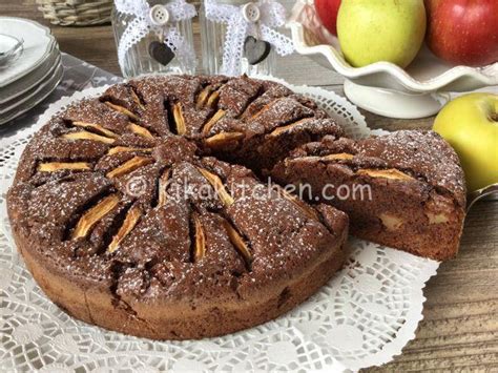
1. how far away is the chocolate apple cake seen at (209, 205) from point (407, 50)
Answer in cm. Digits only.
22.6
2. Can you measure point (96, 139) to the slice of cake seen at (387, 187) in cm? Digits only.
21.9
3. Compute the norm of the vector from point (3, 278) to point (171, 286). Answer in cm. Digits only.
12.7
